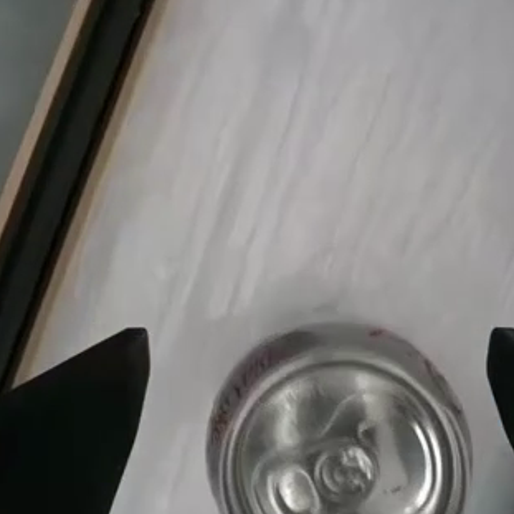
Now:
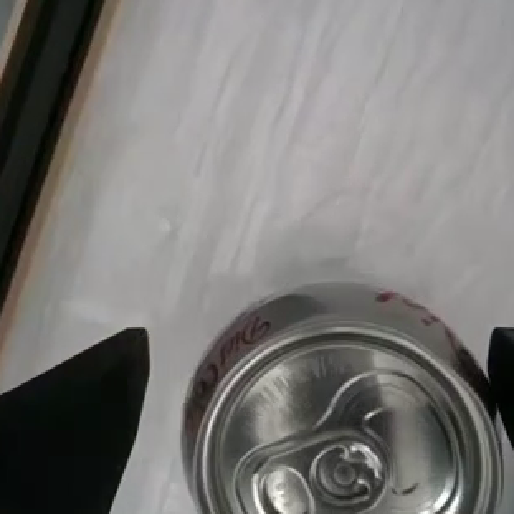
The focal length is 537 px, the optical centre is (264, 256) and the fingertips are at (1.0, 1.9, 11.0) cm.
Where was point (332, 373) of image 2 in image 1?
[334, 393]
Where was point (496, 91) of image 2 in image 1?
[470, 154]
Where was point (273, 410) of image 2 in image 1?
[285, 422]
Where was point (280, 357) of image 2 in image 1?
[292, 379]
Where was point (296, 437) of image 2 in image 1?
[304, 444]
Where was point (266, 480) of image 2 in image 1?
[279, 480]
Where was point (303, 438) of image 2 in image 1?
[309, 446]
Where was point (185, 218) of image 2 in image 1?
[189, 266]
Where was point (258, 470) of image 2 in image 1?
[273, 471]
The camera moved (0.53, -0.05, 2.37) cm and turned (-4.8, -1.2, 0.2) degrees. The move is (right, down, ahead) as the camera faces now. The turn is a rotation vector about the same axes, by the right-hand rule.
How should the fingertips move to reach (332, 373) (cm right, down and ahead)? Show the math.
Same point in image 1: (334, 393)
Lens distortion: small
Corrected for the turn = (334, 393) rotated by (4.8, 1.2, -0.2) degrees = (345, 346)
Disparity in y = 346 - 373 = -27 px
Pixels from centre = 346 - 256 = 90 px
Depth = (focal length · move down - pixels from centre · move ahead) / disparity = (537 · (-0.05) - 90 · 2.37) / (-27) = (-26.85 - 213.3) / (-27) = -240.15 / (-27) = 8.9 cm
Right of the camera = (x - centre x) · depth / focal length = (332 - 264) · 8.9 / 537 = 1.1 cm
Down from the camera = (y - centre y) · depth / focal length = (373 - 256) · 8.9 / 537 = 1.9 cm
Offset = (right, down, depth) - fingertips = (1.1, 1.9, 8.9) - (1.0, 1.9, 11.0) = (0.1, 0.0, -2.1) cm
Is that point where the fingertips would close? yes
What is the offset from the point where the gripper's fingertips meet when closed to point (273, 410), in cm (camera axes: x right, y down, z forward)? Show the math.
Same point in image 1: (285, 422)
Lens distortion: small
Corrected for the turn = (285, 422) rotated by (4.8, 1.2, -0.2) degrees = (296, 374)
Disparity in y = 374 - 410 = -36 px
Pixels from centre = 374 - 256 = 118 px
Depth = (focal length · move down - pixels from centre · move ahead) / disparity = (537 · (-0.05) - 118 · 2.37) / (-36) = (-26.85 - 279.66) / (-36) = -306.51 / (-36) = 8.5 cm
Right of the camera = (x - centre x) · depth / focal length = (273 - 264) · 8.5 / 537 = 0.1 cm
Down from the camera = (y - centre y) · depth / focal length = (410 - 256) · 8.5 / 537 = 2.4 cm
Offset = (right, down, depth) - fingertips = (0.1, 2.4, 8.5) - (1.0, 1.9, 11.0) = (-0.9, 0.5, -2.5) cm
Is that point where the fingertips would close? yes
